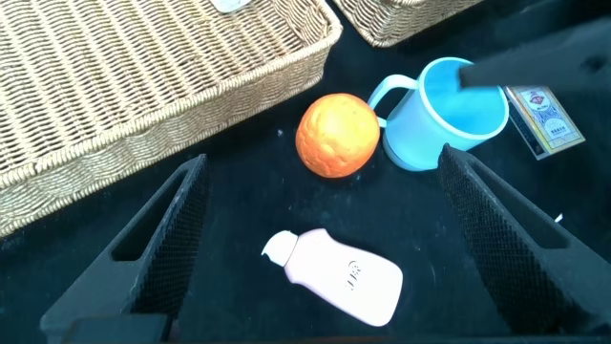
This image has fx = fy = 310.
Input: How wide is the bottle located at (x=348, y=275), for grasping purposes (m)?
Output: 0.046 meters.
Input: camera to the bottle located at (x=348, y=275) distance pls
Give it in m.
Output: 0.247 meters.
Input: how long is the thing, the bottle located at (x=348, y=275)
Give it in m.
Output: 0.112 meters.
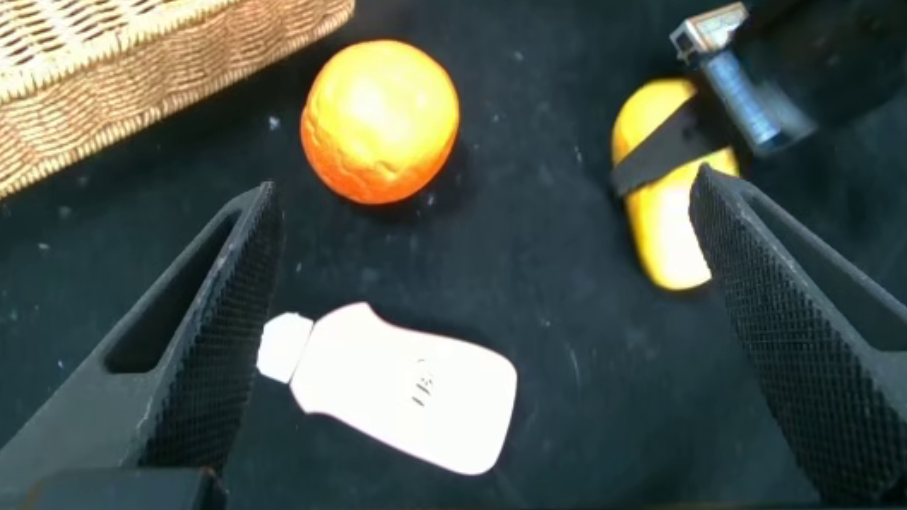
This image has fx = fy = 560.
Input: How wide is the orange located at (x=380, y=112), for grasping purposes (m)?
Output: 0.066 meters.
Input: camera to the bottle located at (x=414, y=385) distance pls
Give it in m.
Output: 0.234 meters.
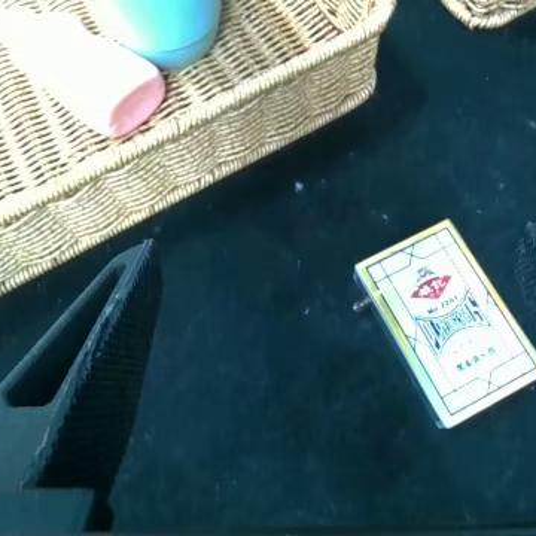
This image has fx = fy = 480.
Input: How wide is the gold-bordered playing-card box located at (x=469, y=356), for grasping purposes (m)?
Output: 0.062 meters.
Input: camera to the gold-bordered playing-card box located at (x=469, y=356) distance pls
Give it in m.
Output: 0.249 meters.
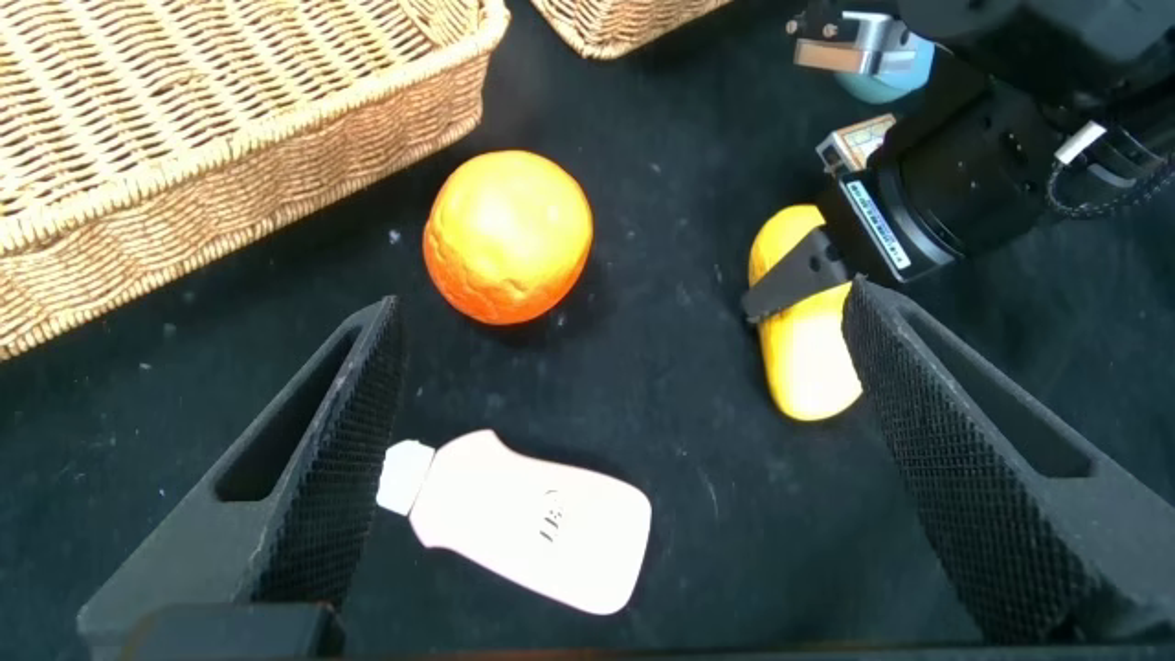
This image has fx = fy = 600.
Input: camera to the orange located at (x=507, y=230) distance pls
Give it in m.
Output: 0.234 meters.
